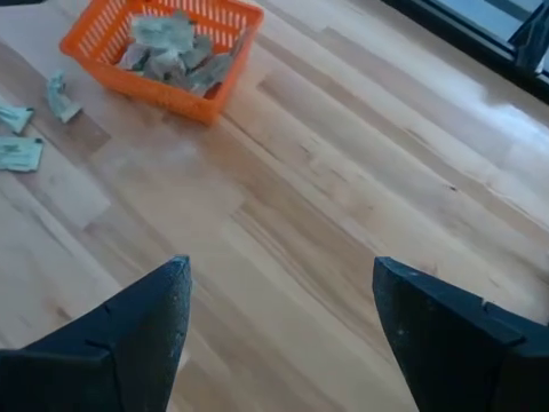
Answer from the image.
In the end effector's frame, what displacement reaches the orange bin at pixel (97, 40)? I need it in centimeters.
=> left 15.6, up 8.1 and forward 28.8
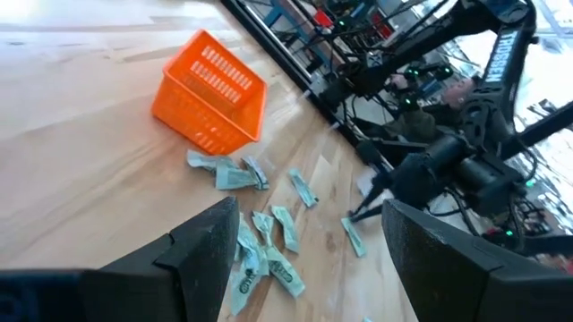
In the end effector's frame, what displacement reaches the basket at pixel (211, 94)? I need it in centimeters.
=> left 11.9, up 0.9 and forward 31.6
